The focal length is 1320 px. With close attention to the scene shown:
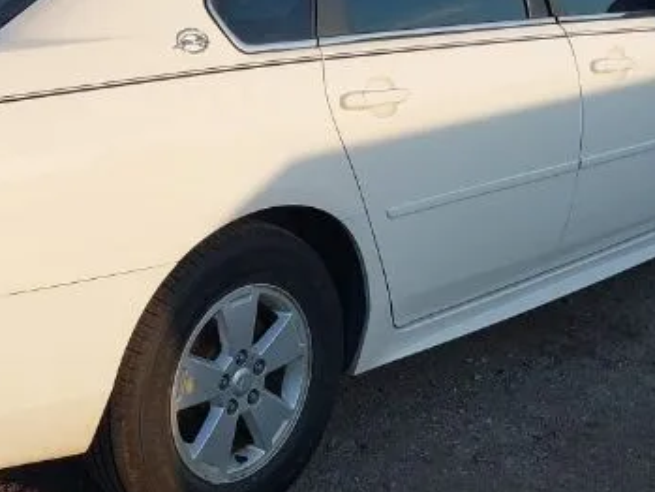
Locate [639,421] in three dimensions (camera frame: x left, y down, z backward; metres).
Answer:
(-0.85, 0.48, -3.83)

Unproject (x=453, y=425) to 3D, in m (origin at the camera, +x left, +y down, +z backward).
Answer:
(-0.34, 0.49, -3.74)

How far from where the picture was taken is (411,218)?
3373 millimetres

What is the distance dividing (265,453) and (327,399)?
225 mm

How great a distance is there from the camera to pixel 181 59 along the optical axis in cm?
282

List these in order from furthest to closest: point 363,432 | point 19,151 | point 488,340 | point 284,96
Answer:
point 488,340
point 363,432
point 284,96
point 19,151

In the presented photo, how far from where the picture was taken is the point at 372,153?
3.21m

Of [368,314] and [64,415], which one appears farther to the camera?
[368,314]

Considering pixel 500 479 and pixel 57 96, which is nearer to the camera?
pixel 57 96

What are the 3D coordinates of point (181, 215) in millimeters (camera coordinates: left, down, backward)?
(307, -64, -2760)

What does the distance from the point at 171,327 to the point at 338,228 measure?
576 millimetres

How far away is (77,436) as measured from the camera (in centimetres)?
274

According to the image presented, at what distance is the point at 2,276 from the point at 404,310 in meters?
1.30

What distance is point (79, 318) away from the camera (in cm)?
262

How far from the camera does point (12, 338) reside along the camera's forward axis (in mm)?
2520

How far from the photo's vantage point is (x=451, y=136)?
3433 millimetres

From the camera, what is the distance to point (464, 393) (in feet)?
13.0

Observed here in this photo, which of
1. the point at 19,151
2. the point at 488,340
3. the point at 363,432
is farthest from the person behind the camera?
the point at 488,340

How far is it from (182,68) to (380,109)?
0.61 m

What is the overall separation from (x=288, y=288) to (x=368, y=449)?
2.24 feet

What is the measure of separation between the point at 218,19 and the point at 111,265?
0.65 meters

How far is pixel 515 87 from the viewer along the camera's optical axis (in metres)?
3.65
